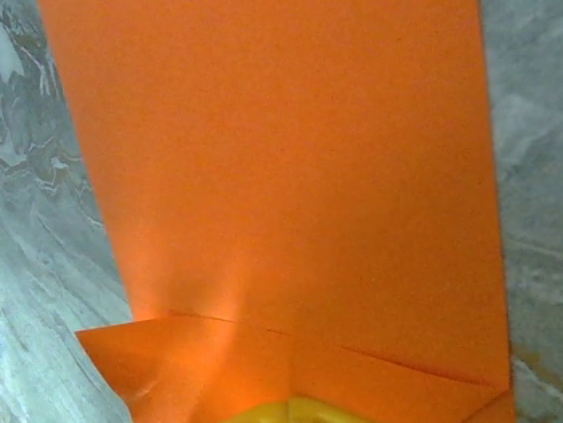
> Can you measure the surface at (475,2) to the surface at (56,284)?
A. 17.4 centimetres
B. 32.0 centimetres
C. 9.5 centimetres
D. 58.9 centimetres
A
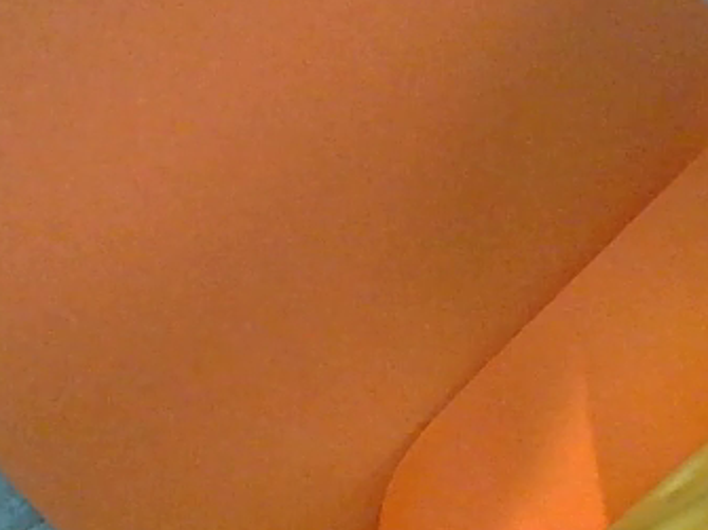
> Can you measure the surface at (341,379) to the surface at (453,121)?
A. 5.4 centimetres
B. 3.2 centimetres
B
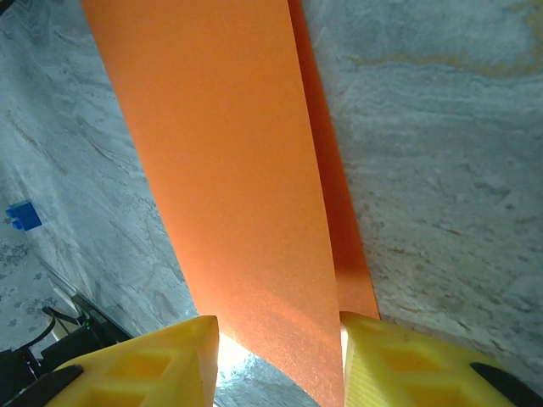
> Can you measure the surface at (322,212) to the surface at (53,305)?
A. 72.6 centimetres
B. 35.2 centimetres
A
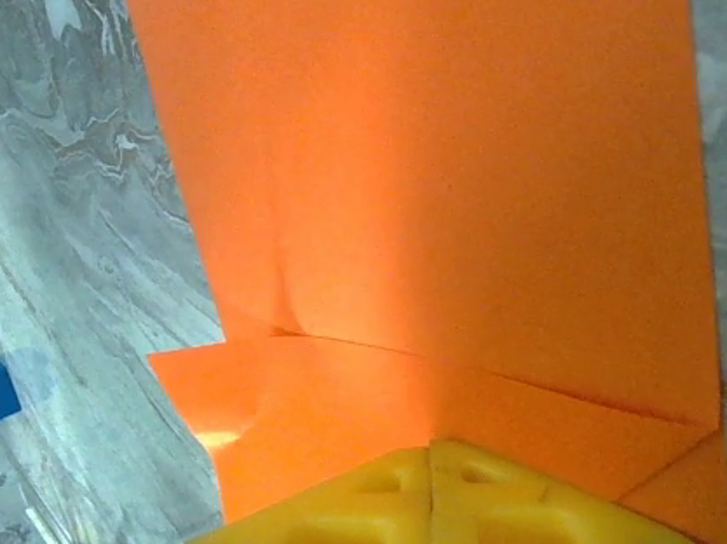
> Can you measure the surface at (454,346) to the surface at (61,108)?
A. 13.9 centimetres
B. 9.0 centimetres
A
